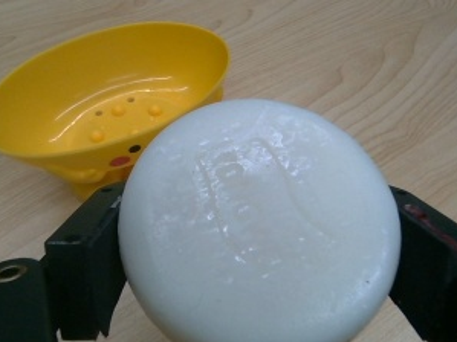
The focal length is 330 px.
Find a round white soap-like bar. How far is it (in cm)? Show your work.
Pixel: (259, 225)
Edge pixels: (119, 232), (399, 232)
Span in the image = 399 - 119 = 280 px
True span ≈ 6.1 cm
Depth = focal length × true span / span in the image = 330 × 6.1 / 280 = 7.2 cm
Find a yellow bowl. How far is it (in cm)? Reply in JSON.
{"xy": [78, 109], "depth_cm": 18.6}
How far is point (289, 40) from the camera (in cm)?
27.6
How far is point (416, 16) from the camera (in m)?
0.31
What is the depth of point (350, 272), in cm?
6.6
